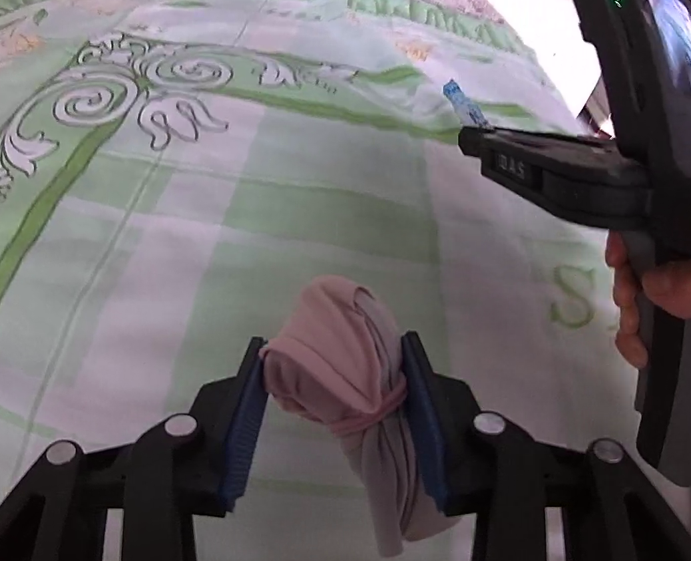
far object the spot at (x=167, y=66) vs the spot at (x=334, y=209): The spot at (x=167, y=66).
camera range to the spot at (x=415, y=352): 4.3 inches.
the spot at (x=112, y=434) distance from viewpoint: 5.4 inches.
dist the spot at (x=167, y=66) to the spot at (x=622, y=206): 13.5 inches.
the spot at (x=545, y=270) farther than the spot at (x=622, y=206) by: 5.5 inches.
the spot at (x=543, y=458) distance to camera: 2.6 inches.
